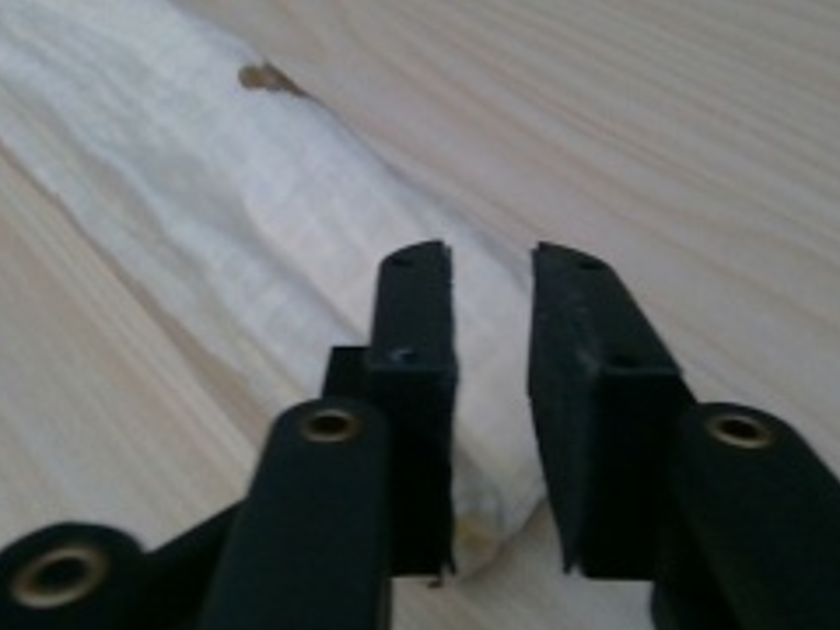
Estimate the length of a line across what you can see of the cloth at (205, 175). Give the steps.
True size ≈ 6.6 cm
Edge pixels: (126, 273), (286, 78)
Apparent size = √((286 − 126)² + (273 − 78)²) = 252 px
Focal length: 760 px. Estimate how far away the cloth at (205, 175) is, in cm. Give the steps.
Depth = focal length × true size / apparent size = 760 × 6.6 / 252 = 19.9 cm
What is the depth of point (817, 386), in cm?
16.5
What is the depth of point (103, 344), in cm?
18.2
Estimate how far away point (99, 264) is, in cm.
19.7
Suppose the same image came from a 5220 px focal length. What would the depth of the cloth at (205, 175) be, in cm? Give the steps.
Depth = focal length × true size / apparent size = 5220 × 6.6 / 252 = 136.7 cm
